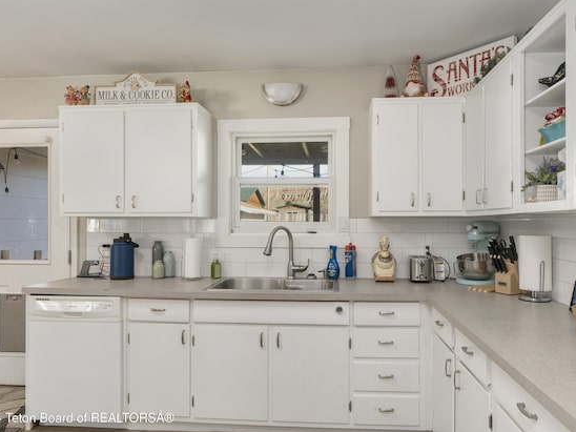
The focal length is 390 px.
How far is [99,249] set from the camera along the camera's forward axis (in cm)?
309

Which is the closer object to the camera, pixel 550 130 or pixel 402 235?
pixel 550 130

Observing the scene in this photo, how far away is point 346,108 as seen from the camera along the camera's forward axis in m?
3.01

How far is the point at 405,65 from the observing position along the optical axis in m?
2.96

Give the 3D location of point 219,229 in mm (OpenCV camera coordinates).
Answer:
(-543, 108, 3097)

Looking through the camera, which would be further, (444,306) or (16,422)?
(16,422)

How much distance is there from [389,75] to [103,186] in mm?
2242

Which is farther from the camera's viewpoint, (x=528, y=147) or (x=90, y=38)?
(x=90, y=38)

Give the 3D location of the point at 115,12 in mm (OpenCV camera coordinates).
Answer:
(-993, -1173, 2261)

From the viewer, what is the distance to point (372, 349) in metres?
2.37

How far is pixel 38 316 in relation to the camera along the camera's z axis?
255 centimetres

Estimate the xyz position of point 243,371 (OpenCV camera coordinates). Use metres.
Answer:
(-0.28, 0.97, 2.43)

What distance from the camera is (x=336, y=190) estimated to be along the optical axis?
3032mm

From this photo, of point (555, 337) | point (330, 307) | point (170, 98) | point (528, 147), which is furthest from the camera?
point (170, 98)

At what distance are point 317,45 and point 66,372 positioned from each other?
2701 mm

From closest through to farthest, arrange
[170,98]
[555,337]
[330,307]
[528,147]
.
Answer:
[555,337] < [528,147] < [330,307] < [170,98]

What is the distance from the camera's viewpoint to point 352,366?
238 centimetres

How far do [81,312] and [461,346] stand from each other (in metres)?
2.24

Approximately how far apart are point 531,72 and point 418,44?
0.94 meters

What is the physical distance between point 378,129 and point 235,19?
1163 mm

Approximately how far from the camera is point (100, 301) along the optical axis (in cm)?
252

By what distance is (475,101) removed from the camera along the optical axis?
2433 millimetres

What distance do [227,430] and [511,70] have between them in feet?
8.80
